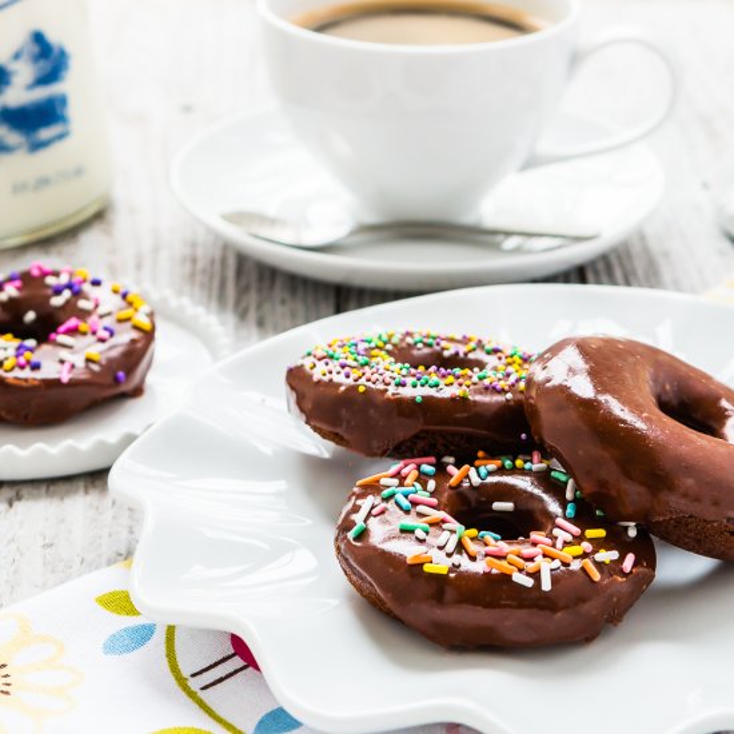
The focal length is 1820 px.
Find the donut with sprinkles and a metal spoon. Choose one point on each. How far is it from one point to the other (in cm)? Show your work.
Donut with sprinkles: pixel (490, 551), depth ≈ 39.4 cm
Metal spoon: pixel (403, 230), depth ≈ 58.5 cm
Offset in the image plane ≈ 8.5 cm
Depth offset = 58.5 - 39.4 = 19.1 cm
Total distance = √(offset in the image plane² + depth offset²) = √(8.5² + 19.1²) = 20.9 cm
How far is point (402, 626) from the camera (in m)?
0.396
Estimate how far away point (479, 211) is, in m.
0.606
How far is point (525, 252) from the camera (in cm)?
56.2
